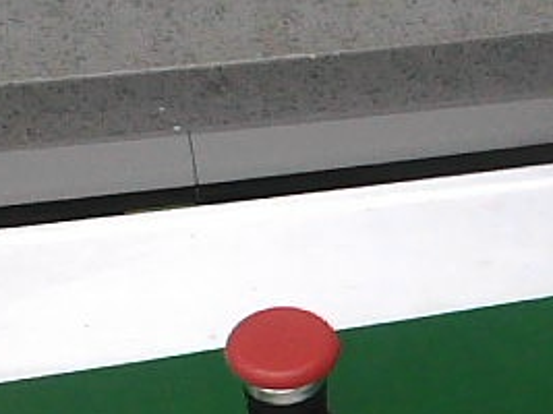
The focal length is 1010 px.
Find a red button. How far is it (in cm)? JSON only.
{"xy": [282, 346], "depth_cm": 33.2}
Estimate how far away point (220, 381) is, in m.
0.425
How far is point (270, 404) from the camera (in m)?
0.339
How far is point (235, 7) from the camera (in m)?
0.596
